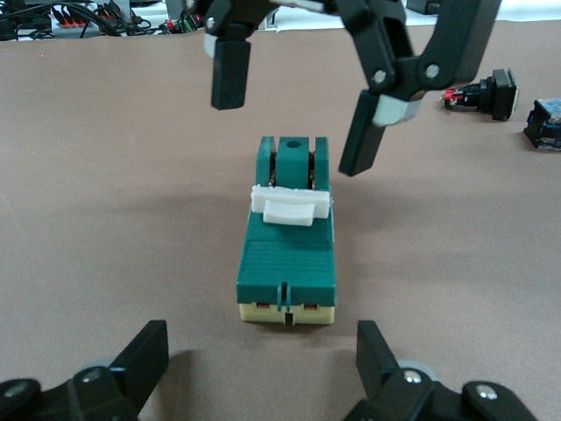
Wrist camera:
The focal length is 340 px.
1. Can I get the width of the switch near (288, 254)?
4.3 cm
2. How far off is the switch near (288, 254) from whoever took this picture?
Roughly 15.9 cm.
